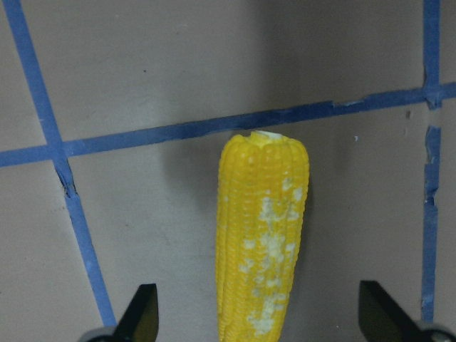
Prompt: Robot: what's my move to the corn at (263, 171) in my own frame, on all axes (cm)? Reply in plain English.
Response: About 0.5 centimetres to the right, 5.7 centimetres up and 1.4 centimetres forward.

